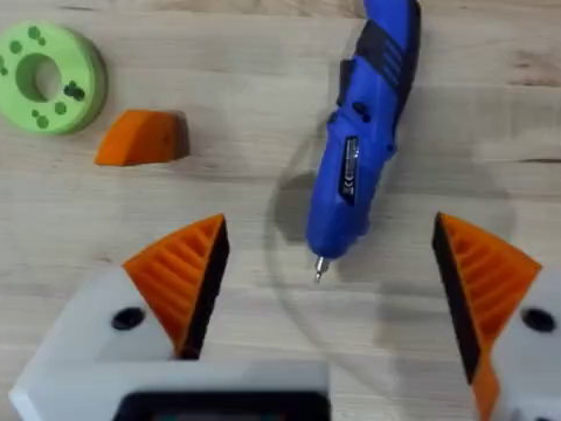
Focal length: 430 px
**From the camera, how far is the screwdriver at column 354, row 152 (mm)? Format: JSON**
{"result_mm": 307}

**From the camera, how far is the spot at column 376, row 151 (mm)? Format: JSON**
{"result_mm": 309}

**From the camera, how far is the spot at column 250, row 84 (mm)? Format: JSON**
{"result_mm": 352}

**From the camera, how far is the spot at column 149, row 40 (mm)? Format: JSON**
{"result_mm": 359}

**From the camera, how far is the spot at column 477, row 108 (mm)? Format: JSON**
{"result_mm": 327}

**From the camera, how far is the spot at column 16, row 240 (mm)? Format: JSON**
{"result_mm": 406}

